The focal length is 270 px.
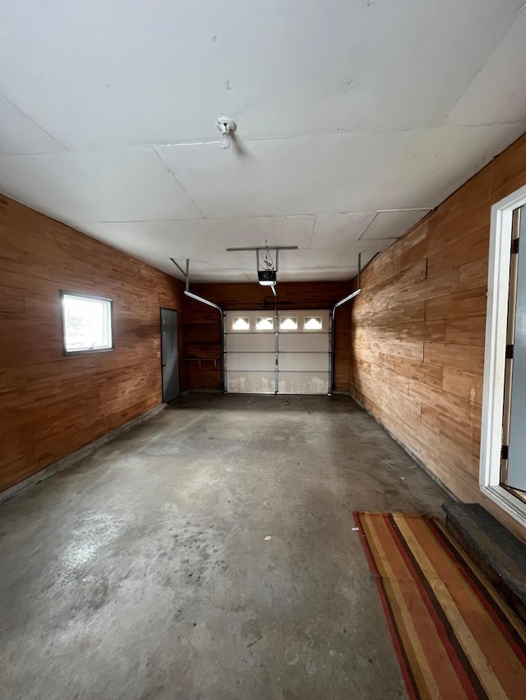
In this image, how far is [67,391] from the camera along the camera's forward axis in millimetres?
3178

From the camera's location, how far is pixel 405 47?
3.91 ft

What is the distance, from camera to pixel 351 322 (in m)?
6.70

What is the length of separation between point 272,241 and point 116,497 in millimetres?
3519

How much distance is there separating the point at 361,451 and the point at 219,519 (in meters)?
2.07

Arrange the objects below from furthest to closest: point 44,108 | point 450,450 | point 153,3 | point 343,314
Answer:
point 343,314 → point 450,450 → point 44,108 → point 153,3

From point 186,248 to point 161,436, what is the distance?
9.60 ft

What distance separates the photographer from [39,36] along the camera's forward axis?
1146 millimetres

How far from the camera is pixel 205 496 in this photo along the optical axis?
2525 mm

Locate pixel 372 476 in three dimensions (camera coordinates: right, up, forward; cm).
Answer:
(117, -135, 286)

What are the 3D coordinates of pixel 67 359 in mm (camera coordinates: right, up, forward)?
(-2326, -108, 3188)

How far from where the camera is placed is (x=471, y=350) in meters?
2.18

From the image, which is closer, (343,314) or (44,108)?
(44,108)

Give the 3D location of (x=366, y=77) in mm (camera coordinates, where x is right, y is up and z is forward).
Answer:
(512, 1355, 1328)

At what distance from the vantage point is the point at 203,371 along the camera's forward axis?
7.34m

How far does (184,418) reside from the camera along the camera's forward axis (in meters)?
5.11

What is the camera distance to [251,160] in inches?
77.5

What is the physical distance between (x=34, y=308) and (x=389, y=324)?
440 centimetres

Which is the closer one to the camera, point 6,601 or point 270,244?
point 6,601

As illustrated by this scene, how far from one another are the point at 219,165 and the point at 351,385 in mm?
5808

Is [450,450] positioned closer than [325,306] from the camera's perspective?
Yes

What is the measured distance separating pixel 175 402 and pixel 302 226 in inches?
188

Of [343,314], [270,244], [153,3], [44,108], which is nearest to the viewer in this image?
[153,3]
